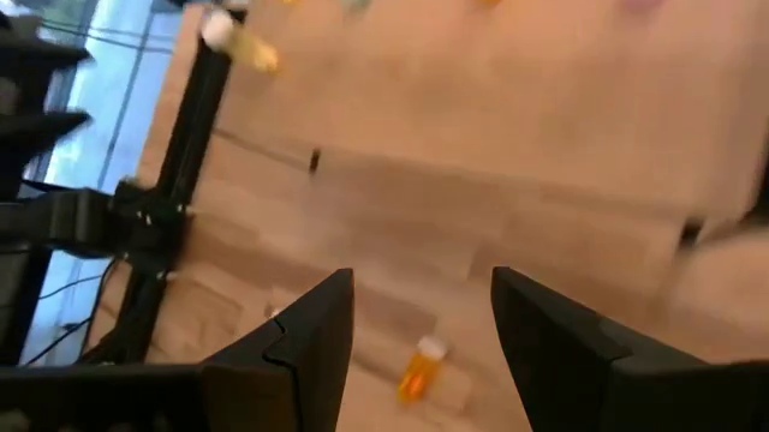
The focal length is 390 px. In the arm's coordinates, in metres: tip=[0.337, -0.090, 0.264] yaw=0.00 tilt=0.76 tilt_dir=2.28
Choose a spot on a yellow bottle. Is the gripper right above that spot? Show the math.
Yellow bottle: pixel (423, 370)
Going straight down, the gripper lands at: (572, 288)
Offset right in the image ≈ -0.139 m
Offset up in the image ≈ -0.078 m
Image right, in the arm's axes = (cos(yaw), sin(yaw)) = (cos(0.00), sin(0.00)) = (1.000, 0.000)
Image up, in the arm's axes = (-sin(yaw), cos(yaw)) = (0.000, 1.000)
Move = offset right · image right + offset up · image up = -0.139 · (1.000, 0.000) + (-0.078) · (0.000, 1.000) = (-0.139, -0.078) m
New position = tip + move = (0.337, -0.090) + (-0.139, -0.078) = (0.198, -0.168) m
Length of the move = √((-0.139)² + (-0.078)²) = 0.159 m
Lined up (within 0.02 m)? 0.159 ≥ 0.02, so no
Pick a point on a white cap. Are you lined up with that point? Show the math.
White cap: pixel (220, 23)
Going straight down, the gripper lands at: (572, 288)
Offset right in the image ≈ -0.203 m
Offset up in the image ≈ 0.201 m
Image right, in the arm's axes = (cos(yaw), sin(yaw)) = (cos(0.00), sin(0.00)) = (1.000, 0.000)
Image up, in the arm's axes = (-sin(yaw), cos(yaw)) = (0.000, 1.000)
Move = offset right · image right + offset up · image up = -0.203 · (1.000, 0.000) + 0.201 · (0.000, 1.000) = (-0.203, 0.201) m
New position = tip + move = (0.337, -0.090) + (-0.203, 0.201) = (0.134, 0.111) m
Length of the move = √((-0.203)² + 0.201²) = 0.286 m
Lined up (within 0.02 m)? 0.286 ≥ 0.02, so no
